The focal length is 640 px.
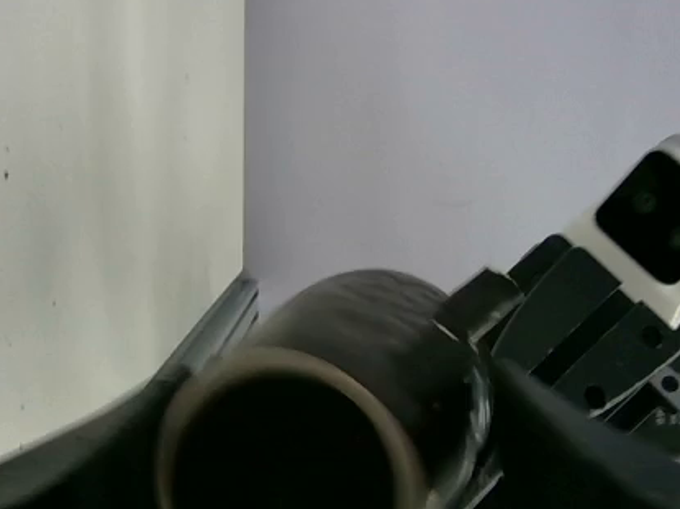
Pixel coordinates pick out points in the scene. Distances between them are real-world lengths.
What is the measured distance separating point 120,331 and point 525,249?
0.530 metres

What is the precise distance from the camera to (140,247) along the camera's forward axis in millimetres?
404

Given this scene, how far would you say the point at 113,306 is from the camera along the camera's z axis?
0.365 metres

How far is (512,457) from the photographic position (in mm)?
130

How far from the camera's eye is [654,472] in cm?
8.2

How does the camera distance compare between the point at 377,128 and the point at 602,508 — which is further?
the point at 377,128

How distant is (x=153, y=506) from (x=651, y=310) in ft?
0.589

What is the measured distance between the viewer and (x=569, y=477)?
9.5 centimetres

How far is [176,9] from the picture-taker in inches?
17.85

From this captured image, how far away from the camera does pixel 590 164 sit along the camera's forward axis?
743mm

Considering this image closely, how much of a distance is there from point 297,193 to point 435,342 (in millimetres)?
641

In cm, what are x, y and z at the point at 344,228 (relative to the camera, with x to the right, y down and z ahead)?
(0.6, -3.1, 78.5)

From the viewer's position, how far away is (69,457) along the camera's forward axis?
89 millimetres

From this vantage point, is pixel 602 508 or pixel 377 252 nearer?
pixel 602 508

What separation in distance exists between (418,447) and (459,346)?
43 millimetres

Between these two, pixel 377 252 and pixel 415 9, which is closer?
pixel 415 9

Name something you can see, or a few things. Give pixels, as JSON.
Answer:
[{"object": "dark brown cup", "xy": [359, 328]}]

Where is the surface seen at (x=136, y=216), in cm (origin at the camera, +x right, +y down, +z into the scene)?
(-12.5, -2.3, 39.6)
